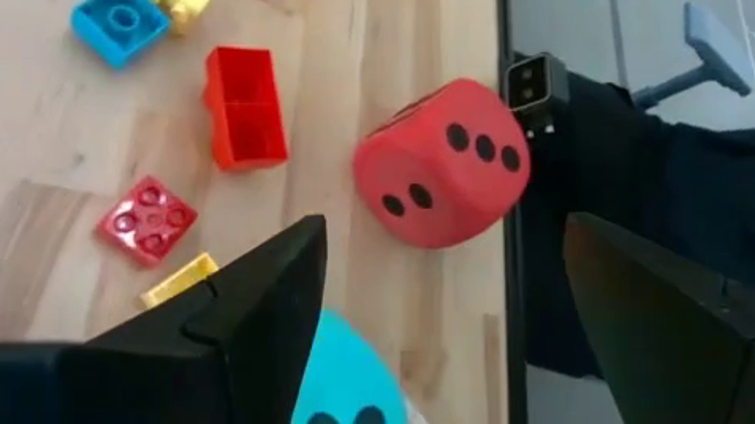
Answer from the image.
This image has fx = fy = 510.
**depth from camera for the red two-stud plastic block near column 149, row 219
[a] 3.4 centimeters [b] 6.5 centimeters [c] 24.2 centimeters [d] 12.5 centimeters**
c

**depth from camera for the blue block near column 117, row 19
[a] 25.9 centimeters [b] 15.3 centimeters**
a

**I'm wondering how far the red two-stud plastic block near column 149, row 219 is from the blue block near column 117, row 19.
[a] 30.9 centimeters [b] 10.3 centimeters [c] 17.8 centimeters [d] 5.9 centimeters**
b

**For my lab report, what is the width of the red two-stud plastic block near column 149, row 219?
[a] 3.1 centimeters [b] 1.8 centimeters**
a

